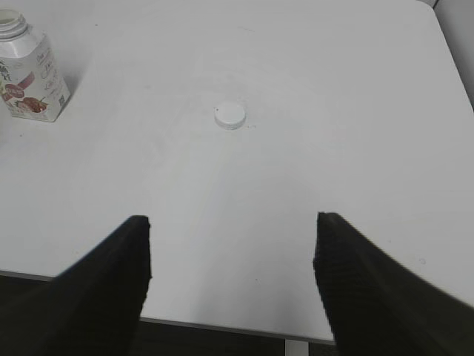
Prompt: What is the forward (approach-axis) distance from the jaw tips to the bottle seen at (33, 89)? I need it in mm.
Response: 301 mm

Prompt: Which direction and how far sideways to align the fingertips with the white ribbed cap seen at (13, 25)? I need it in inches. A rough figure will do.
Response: 8 in left

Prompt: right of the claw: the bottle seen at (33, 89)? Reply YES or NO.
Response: NO

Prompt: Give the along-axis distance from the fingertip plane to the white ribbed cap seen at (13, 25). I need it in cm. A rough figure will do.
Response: 29 cm

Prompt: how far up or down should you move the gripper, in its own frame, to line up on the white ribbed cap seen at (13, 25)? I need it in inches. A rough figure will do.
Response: 2 in up

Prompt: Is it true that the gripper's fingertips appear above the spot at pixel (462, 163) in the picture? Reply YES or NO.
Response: NO

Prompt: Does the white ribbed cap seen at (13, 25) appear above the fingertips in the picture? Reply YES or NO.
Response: YES

